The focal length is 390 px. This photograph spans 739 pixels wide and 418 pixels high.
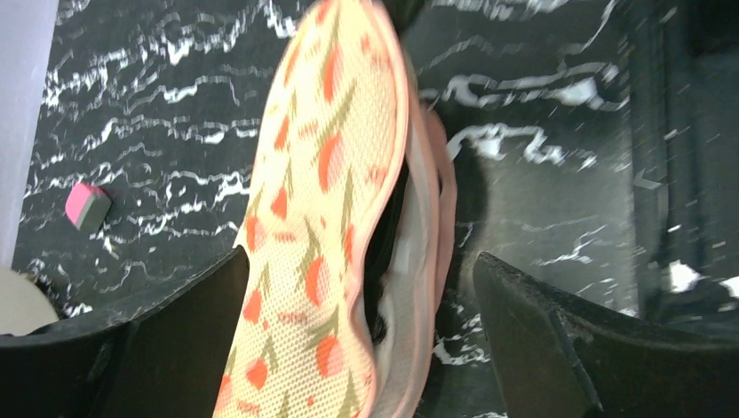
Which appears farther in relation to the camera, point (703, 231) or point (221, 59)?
point (221, 59)

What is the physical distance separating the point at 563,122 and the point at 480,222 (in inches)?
3.18

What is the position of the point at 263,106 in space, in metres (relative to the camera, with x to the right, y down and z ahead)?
(-0.098, -0.094, 0.352)

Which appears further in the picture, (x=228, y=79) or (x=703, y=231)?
(x=228, y=79)

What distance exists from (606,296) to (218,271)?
20.9 cm

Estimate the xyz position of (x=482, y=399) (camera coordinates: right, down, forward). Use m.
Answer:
(0.070, 0.118, 0.235)

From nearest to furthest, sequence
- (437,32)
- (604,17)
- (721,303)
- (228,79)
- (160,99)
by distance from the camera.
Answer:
(721,303) → (604,17) → (437,32) → (228,79) → (160,99)

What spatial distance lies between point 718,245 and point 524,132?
0.388 ft

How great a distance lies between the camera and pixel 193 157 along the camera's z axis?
1.255 ft

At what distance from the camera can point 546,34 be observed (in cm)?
25.6

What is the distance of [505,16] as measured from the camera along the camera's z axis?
0.884 ft

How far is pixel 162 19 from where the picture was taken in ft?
1.460

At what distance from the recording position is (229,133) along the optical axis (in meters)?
0.366

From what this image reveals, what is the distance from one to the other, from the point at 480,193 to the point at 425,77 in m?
0.098

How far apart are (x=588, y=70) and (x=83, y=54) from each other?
1.975 feet

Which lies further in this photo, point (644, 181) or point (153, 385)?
point (644, 181)

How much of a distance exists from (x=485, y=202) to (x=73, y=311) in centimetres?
46.7

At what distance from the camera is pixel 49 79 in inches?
21.25

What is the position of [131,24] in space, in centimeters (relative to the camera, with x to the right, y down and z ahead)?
(-29.5, -23.0, 47.0)

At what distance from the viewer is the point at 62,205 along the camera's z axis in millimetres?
473

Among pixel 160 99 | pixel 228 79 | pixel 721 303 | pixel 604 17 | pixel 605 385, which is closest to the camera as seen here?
pixel 605 385

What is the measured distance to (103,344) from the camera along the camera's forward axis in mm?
65

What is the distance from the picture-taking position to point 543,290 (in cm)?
10.5
